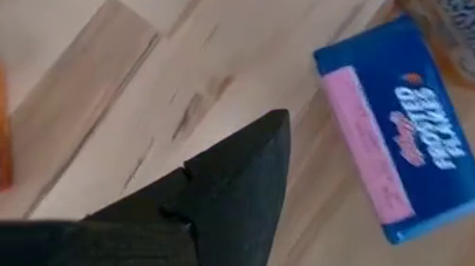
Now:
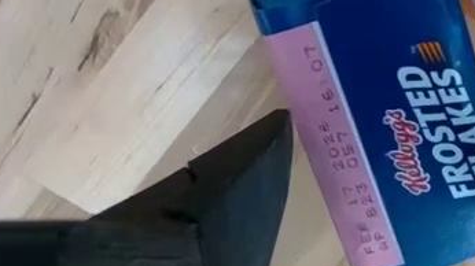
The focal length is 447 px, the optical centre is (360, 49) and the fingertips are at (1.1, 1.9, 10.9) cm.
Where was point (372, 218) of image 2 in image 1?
[391, 183]
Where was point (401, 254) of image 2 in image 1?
[412, 208]
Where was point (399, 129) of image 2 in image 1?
[399, 123]
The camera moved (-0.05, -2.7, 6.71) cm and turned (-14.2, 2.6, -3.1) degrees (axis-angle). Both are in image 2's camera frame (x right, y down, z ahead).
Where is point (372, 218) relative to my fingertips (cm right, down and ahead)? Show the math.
Match in image 1: (391, 183)
Lens distortion: small
Without the rotation = (391, 183) rotated by (14.2, -2.6, 3.1) degrees = (366, 69)
Disparity in y = 69 − 218 = -149 px
Pixels from centre = 69 − 49 = 20 px
Depth = (focal length × move down − pixels from centre × move ahead) / disparity = (447 × (-2.7) − 20 × 6.71) / (-149) = (-1206.9 − 134.2) / (-149) = -1341.1 / (-149) = 9.0 cm
Right of the camera = (x − centre x) × depth / focal length = (372 − 360) × 9.0 / 447 = 0.2 cm
Down from the camera = (y − centre y) × depth / focal length = (218 − 49) × 9.0 / 447 = 3.4 cm
Offset = (right, down, depth) − fingertips = (0.2, 3.4, 9.0) − (1.1, 1.9, 10.9) = (-0.9, 1.5, -1.9) cm
Between the fingers? yes
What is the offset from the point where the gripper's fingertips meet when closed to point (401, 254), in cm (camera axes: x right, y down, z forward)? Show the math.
Match in image 1: (412, 208)
Lens distortion: small
Without the rotation = (412, 208) rotated by (14.2, -2.6, 3.1) degrees = (384, 93)
Disparity in y = 93 − 254 = -161 px
Pixels from centre = 93 − 49 = 44 px
Depth = (focal length × move down − pixels from centre × move ahead) / disparity = (447 × (-2.7) − 44 × 6.71) / (-161) = (-1206.9 − 295.24) / (-161) = -1502.14 / (-161) = 9.3 cm
Right of the camera = (x − centre x) × depth / focal length = (401 − 360) × 9.3 / 447 = 0.9 cm
Down from the camera = (y − centre y) × depth / focal length = (254 − 49) × 9.3 / 447 = 4.3 cm
Offset = (right, down, depth) − fingertips = (0.9, 4.3, 9.3) − (1.1, 1.9, 10.9) = (-0.2, 2.4, -1.6) cm
Between the fingers? maybe
